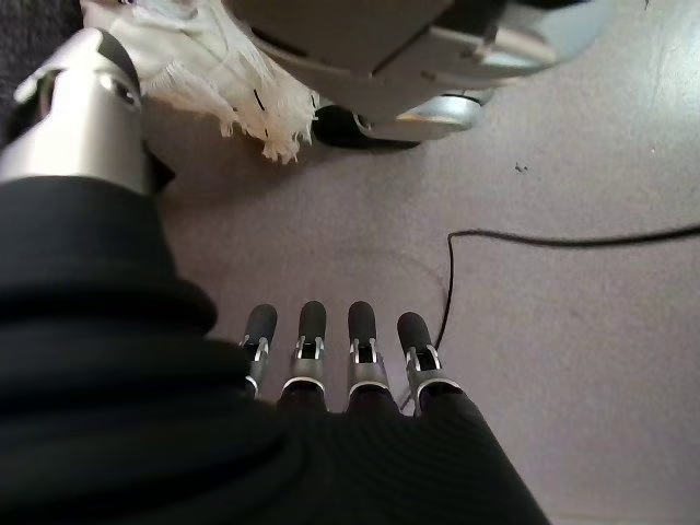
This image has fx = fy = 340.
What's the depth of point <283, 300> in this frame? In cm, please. 66.1
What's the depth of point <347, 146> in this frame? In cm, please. 61.9
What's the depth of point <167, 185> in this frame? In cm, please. 62.6
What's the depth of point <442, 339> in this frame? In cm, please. 67.6
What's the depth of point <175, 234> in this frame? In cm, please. 63.6
